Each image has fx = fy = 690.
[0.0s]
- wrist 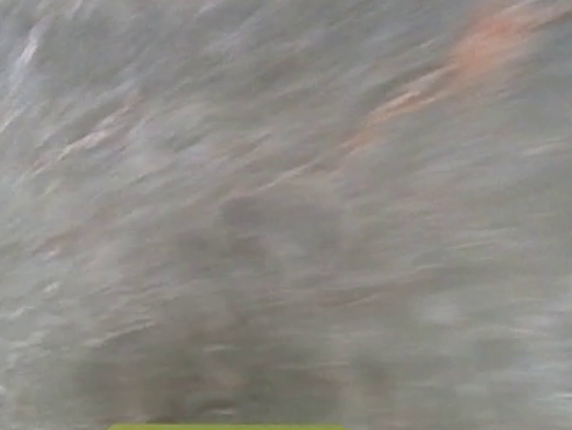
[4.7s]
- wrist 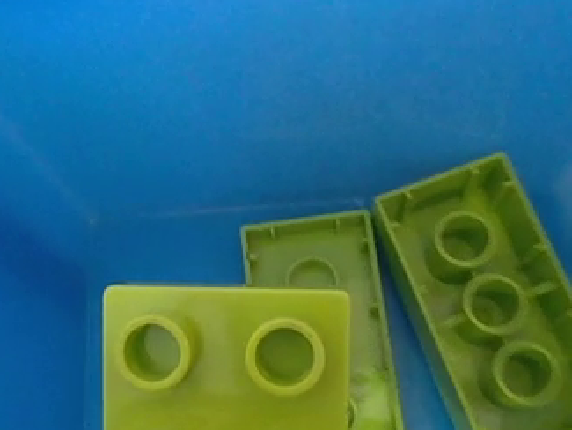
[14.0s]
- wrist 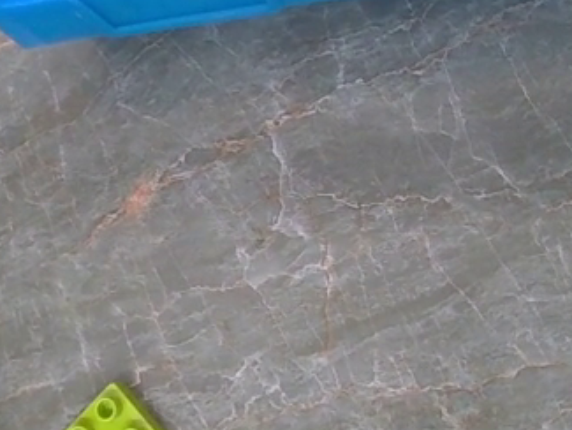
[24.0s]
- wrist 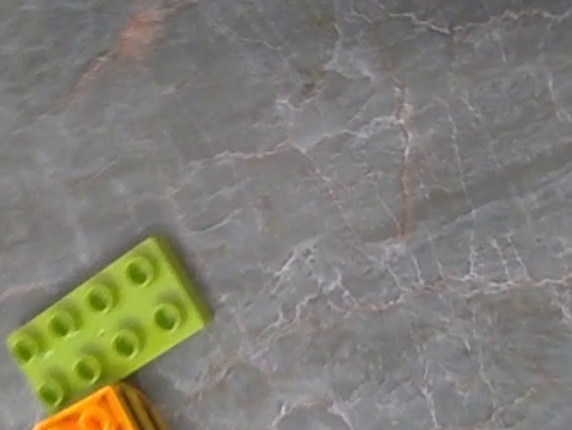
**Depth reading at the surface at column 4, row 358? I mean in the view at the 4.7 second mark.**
It's about 0.131m away.

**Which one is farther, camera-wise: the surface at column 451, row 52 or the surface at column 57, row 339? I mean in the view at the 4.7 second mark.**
The surface at column 57, row 339 is further away.

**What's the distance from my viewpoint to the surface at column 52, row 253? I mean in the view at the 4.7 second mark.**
Depth: 0.157m.

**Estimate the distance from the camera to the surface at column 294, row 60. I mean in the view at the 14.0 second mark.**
Maybe 0.286m.

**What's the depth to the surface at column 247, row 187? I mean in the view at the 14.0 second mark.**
Maybe 0.279m.

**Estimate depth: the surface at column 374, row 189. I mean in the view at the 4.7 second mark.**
I'd say 0.172m.

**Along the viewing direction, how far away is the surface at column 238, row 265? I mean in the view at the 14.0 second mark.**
Looks like 0.272m.

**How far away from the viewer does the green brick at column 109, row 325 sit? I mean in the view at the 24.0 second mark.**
Roughly 0.208m from the viewpoint.

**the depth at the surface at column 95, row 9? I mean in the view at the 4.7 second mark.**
0.108m.

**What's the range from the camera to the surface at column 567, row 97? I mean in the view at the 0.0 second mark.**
The surface at column 567, row 97 sits about 0.126m away.

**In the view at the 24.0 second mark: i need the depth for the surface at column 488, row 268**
The depth is 0.191m.

